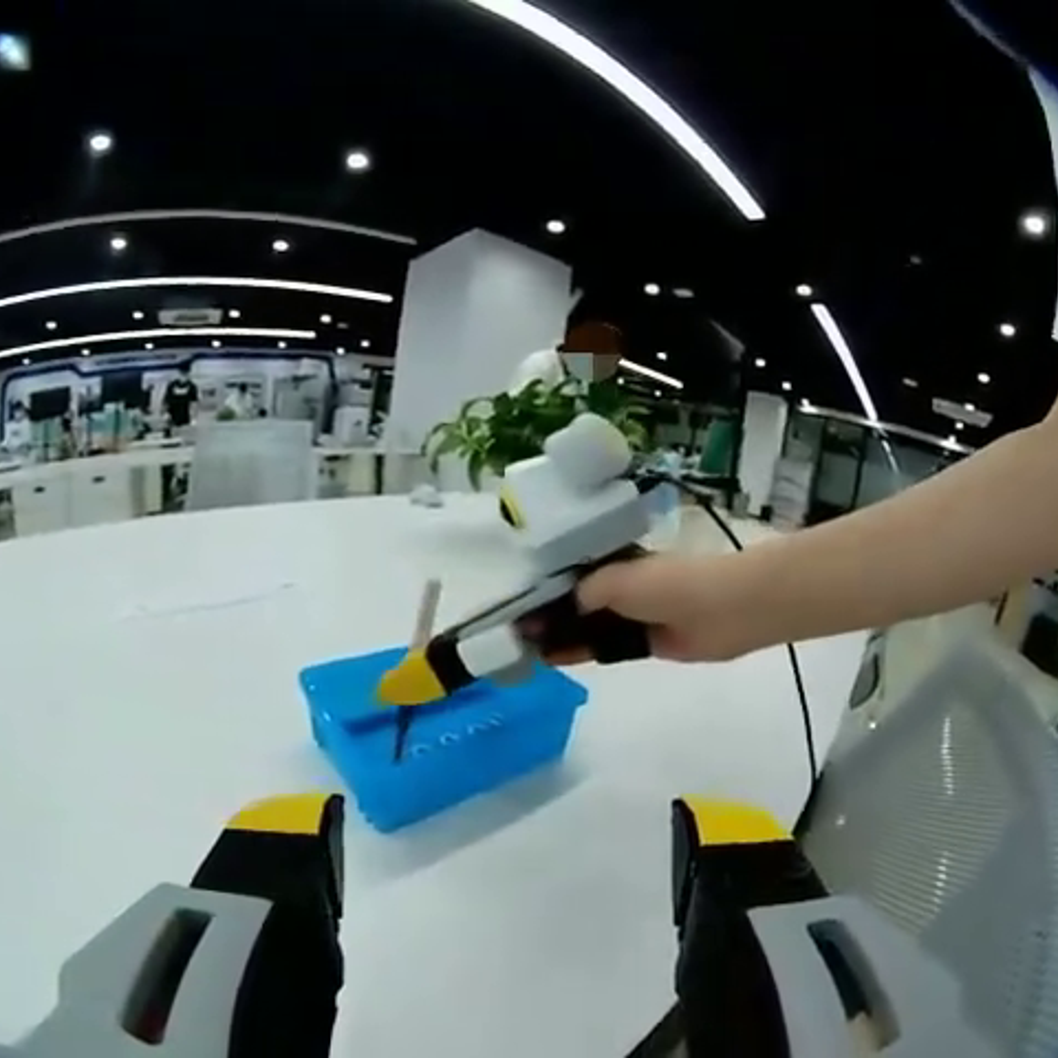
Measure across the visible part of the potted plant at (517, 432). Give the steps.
True span ≈ 37.7 cm
Opposite edges: (427, 455), (630, 404)
Apparent span = sqrt((630 - 427)^2 + (455 - 404)^2) = 209 px
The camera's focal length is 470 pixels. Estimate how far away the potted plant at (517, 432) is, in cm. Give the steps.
Depth = focal length * true span / apparent span = 470 * 37.7 / 209 = 84.8 cm
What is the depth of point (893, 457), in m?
3.539
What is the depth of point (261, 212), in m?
2.440
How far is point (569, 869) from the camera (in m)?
0.223
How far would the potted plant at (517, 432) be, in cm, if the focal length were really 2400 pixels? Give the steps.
Depth = focal length * true span / apparent span = 2400 * 37.7 / 209 = 432.9 cm
